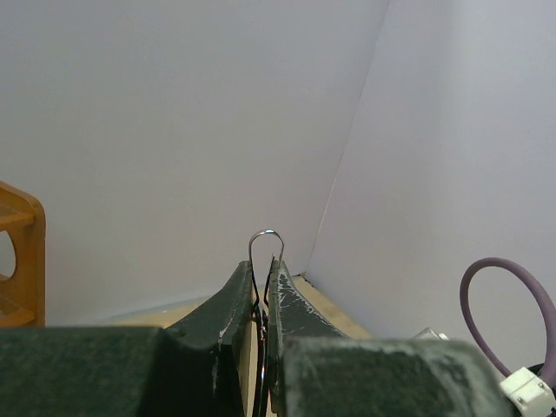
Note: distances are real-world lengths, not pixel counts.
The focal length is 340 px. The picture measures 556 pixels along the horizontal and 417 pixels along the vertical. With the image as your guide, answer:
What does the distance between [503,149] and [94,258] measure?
0.779 meters

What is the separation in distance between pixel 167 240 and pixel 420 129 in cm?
59.5

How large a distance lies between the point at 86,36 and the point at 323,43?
461 millimetres

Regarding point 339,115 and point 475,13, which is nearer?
point 475,13

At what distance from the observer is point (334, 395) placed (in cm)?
3.1

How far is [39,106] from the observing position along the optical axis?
1.554 feet

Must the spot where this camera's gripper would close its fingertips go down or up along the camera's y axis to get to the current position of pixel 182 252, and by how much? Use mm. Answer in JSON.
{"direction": "down", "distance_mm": 63}

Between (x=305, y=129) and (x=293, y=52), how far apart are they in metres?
0.175

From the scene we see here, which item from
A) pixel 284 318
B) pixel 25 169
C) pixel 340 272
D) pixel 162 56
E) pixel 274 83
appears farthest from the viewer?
pixel 340 272

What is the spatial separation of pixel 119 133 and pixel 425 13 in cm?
67.8

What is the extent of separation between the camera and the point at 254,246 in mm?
852

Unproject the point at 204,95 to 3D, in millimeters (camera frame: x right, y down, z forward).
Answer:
(-142, -212, 614)

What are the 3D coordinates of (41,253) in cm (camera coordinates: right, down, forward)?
(-28.5, 4.9, 39.5)

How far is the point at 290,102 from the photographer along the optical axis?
0.739m

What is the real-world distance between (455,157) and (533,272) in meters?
0.254

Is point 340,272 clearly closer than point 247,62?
No

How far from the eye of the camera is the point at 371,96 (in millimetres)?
841

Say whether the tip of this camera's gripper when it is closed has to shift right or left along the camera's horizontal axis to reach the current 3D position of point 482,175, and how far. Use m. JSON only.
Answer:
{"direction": "right", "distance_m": 0.395}

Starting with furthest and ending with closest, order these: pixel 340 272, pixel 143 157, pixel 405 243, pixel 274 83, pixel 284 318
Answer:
pixel 340 272 > pixel 405 243 > pixel 274 83 > pixel 143 157 > pixel 284 318

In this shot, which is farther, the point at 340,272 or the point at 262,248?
the point at 340,272

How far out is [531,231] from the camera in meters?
0.590

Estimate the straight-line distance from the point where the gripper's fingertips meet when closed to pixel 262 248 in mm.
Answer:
727

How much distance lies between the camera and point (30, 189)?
50.9 cm

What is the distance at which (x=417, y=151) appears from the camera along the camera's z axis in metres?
0.751

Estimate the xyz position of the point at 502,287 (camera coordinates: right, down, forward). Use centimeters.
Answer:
(41.1, 14.1, 62.4)

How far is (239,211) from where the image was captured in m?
0.776

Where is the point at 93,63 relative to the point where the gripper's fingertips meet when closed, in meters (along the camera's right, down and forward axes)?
(-0.270, -0.242, 0.344)
